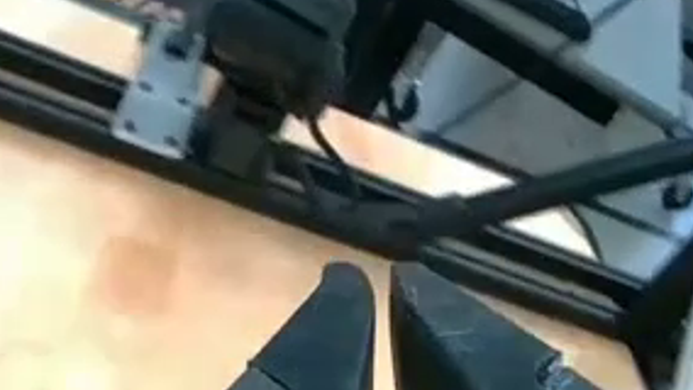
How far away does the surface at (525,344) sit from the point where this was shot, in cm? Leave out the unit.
8.0
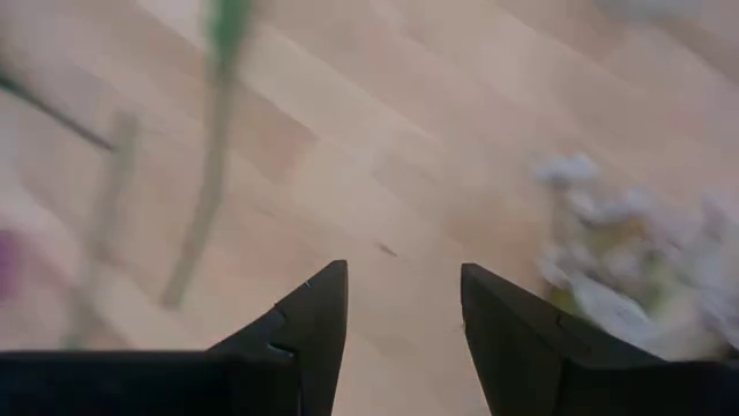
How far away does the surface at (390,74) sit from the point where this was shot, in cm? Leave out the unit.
25.9
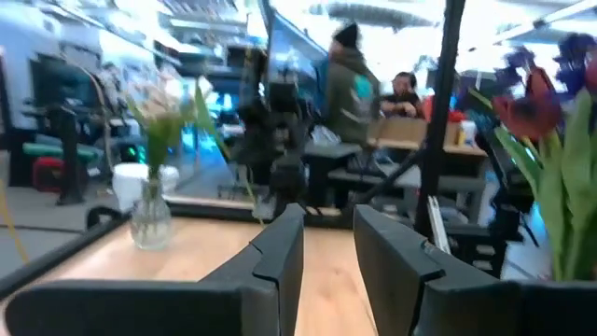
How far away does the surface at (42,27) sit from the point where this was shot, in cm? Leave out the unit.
435.5
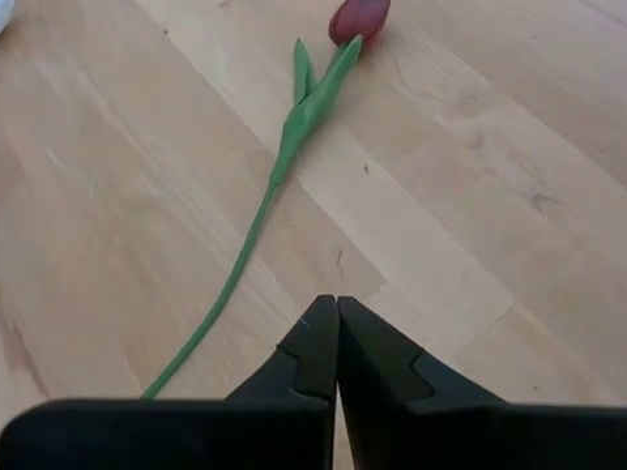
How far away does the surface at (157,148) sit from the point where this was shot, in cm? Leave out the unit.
28.1
